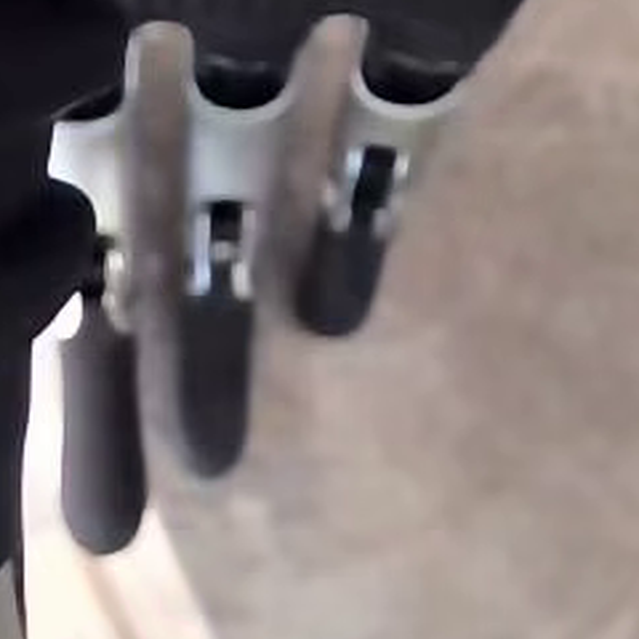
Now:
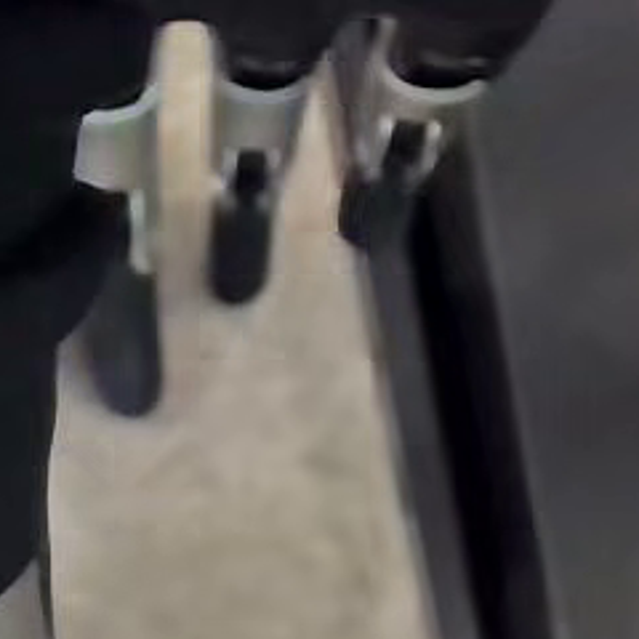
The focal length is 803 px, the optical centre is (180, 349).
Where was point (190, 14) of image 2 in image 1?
on the gripper
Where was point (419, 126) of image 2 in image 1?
on the gripper
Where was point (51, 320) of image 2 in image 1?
on the gripper
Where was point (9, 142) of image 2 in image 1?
on the gripper
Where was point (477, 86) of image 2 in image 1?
on the gripper
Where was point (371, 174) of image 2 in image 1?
on the gripper
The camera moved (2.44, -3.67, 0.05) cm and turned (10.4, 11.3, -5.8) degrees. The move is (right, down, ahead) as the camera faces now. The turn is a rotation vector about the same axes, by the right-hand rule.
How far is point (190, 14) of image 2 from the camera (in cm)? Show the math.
Match in image 1: it moves with the camera, so can't triangulate
Depth by eye ≈ 7.2 cm
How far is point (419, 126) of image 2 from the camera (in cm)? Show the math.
Match in image 1: it moves with the camera, so can't triangulate
Depth by eye ≈ 12.9 cm
